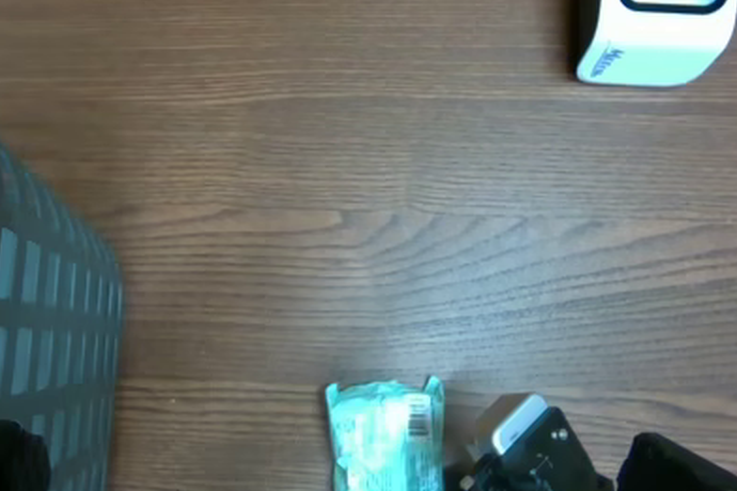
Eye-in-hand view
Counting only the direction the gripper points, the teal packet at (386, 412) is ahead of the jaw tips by 23.6 centimeters.
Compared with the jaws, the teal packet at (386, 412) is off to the right.
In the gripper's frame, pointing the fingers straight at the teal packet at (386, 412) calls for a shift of 3.8 centimeters to the right and 20.0 centimeters down.
